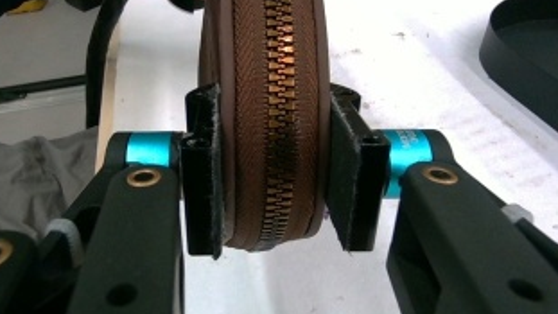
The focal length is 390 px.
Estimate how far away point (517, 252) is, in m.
0.06
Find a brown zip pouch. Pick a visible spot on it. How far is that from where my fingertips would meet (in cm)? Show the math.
Where the fingertips would meet: pixel (269, 160), depth ~ 11.2 cm
Brown zip pouch: pixel (262, 56), depth ~ 9.6 cm
Ahead = object depth - fingertip depth = 9.6 - 11.2 = -1.6 cm
Right of the fingertips ~ -0.3 cm
Down from the fingertips ~ -2.6 cm
Total distance = sqrt(ahead**2 + right**2 + down**2) = sqrt((-1.6)**2 + (-0.3)**2 + (-2.6)**2) = 3.1 cm
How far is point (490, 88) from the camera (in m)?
0.28
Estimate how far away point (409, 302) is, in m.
0.07
